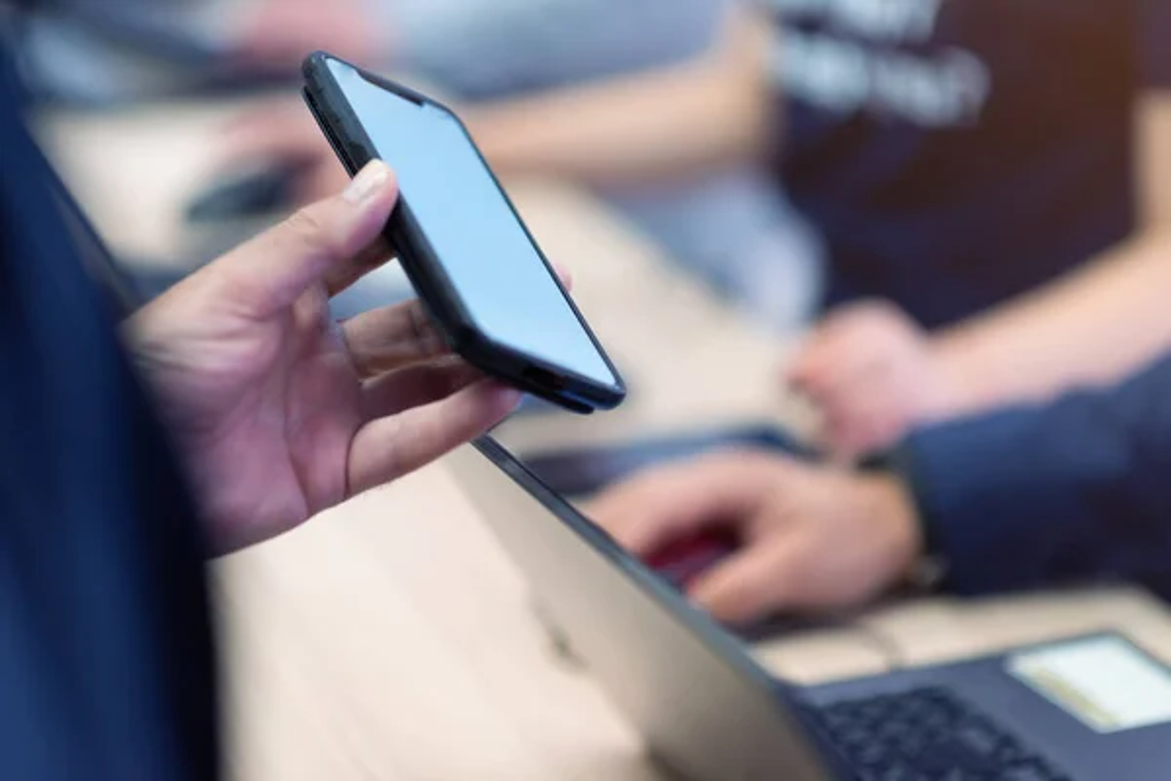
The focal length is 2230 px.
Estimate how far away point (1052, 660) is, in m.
0.930
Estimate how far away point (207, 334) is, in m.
0.706
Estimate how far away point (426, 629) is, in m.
0.938
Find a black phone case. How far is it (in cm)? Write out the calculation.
Pixel: (432, 268)
Opposite edges: (307, 61), (580, 412)
Size in pixels = √((580 - 307)² + (412 - 61)²) = 445 px
True size ≈ 13.7 cm
Distance from the camera = focal length × true size / size in pixels = 2230 × 13.7 / 445 = 68.7 cm
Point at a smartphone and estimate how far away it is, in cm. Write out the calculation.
Pixel: (465, 241)
Opposite edges: (324, 53), (590, 409)
Size in pixels = √((590 - 324)² + (409 - 53)²) = 444 px
True size ≈ 14.0 cm
Distance from the camera = focal length × true size / size in pixels = 2230 × 14.0 / 444 = 70.3 cm
